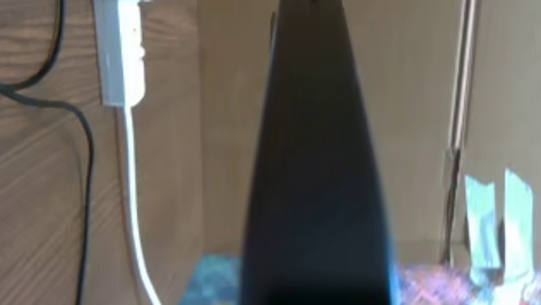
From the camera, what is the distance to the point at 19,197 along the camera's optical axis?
1.340 feet

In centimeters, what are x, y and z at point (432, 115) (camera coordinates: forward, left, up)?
(92.3, -27.4, 6.2)

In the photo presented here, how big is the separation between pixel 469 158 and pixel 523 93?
139mm

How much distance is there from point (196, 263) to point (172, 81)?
347 mm

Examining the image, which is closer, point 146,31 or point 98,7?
point 98,7

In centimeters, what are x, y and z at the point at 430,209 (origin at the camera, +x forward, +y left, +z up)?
(96.4, -28.3, -10.1)

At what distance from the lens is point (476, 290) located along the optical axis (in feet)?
3.26

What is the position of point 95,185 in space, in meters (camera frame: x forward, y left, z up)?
(0.532, 0.162, -0.031)

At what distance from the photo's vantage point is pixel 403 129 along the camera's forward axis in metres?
0.94

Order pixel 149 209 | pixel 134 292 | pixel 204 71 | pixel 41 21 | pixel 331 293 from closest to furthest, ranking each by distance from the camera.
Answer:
pixel 331 293
pixel 41 21
pixel 134 292
pixel 149 209
pixel 204 71

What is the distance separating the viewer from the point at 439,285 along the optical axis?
998 millimetres

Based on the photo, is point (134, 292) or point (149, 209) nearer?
point (134, 292)

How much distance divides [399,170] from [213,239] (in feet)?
1.17

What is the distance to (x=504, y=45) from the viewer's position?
881 millimetres

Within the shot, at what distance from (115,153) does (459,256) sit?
2.184 ft

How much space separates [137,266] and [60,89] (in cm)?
26.3

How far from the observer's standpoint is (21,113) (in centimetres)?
40.8

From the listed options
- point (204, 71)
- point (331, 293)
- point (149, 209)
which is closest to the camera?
point (331, 293)

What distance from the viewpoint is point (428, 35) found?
89.1 cm

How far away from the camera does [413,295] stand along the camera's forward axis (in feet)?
3.31

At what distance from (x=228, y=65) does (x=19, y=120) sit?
0.56 metres

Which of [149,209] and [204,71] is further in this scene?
[204,71]

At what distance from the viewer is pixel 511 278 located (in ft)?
3.22
